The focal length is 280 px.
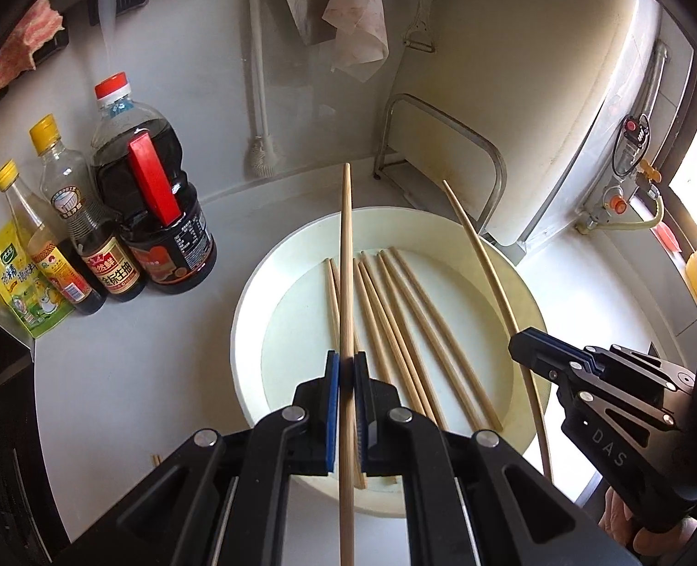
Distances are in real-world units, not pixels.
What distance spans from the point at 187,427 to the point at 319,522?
0.158 metres

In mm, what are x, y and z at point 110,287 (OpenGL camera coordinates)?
(-298, -4, -260)

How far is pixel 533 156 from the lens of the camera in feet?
0.725

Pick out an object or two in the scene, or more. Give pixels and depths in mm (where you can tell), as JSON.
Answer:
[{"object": "metal rack", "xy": [500, 171], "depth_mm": 251}, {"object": "cream bowl", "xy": [527, 302], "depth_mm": 252}, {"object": "white round table", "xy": [116, 372], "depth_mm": 238}, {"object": "green seasoning pouch", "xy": [18, 280]}, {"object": "long wooden chopstick", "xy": [345, 275], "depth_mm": 147}]

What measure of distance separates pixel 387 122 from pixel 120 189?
36.3 centimetres

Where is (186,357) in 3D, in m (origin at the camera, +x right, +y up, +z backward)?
(-0.179, -0.081, -0.265)

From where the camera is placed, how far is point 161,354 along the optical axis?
0.262 m

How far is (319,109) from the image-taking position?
33.0cm

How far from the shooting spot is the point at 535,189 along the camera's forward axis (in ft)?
0.786

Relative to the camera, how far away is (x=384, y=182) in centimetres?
46.0

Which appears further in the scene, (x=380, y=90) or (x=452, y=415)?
(x=380, y=90)

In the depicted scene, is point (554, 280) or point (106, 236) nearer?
point (106, 236)

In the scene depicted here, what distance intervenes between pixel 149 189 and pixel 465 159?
1.097 ft

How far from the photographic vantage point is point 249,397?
18.5cm

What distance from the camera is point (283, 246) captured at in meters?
0.257

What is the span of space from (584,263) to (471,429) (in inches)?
17.24

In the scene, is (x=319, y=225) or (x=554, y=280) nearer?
(x=319, y=225)

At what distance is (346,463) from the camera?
0.104 meters
